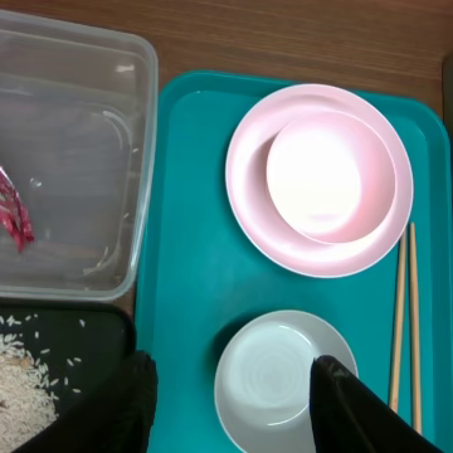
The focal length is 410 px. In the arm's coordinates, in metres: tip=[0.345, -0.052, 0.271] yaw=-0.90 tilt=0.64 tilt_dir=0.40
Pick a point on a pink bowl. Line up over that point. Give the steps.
Pink bowl: pixel (330, 164)
Going straight down, the gripper lands at: (172, 313)
Error right in the image: about 0.148 m
Error up in the image: about 0.143 m
Image right, in the arm's axes = (cos(yaw), sin(yaw)) = (cos(-0.90), sin(-0.90)) = (0.622, -0.783)
Image up, in the arm's axes = (-sin(yaw), cos(yaw)) = (0.783, 0.622)
Move = error right * image right + error up * image up = 0.148 * (0.622, -0.783) + 0.143 * (0.783, 0.622) = (0.204, -0.027) m
Goal = tip + move = (0.345, -0.052) + (0.204, -0.027) = (0.549, -0.079) m
Distance to move = sqrt(0.204^2 + (-0.027)^2) = 0.206 m
Lined up already (within 0.02 m)? 0.206 >= 0.02, so no
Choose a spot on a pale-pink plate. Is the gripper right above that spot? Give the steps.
Pale-pink plate: pixel (313, 258)
Going straight down, the gripper lands at: (172, 313)
Error right in the image: about 0.128 m
Error up in the image: about 0.050 m
Image right, in the arm's axes = (cos(yaw), sin(yaw)) = (cos(-0.90), sin(-0.90)) = (0.622, -0.783)
Image up, in the arm's axes = (-sin(yaw), cos(yaw)) = (0.783, 0.622)
Move = error right * image right + error up * image up = 0.128 * (0.622, -0.783) + 0.050 * (0.783, 0.622) = (0.119, -0.069) m
Goal = tip + move = (0.345, -0.052) + (0.119, -0.069) = (0.464, -0.121) m
Distance to move = sqrt(0.119^2 + (-0.069)^2) = 0.138 m
Lined up (within 0.02 m)? 0.138 >= 0.02, so no
